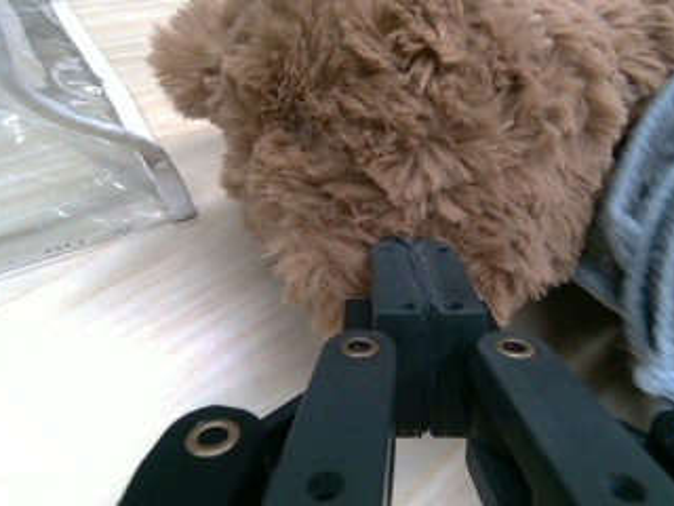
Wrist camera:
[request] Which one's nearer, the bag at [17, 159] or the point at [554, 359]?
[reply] The point at [554, 359].
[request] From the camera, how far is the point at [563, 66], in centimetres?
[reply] 11.6 centimetres.
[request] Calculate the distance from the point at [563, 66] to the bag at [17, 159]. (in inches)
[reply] 8.7 inches.
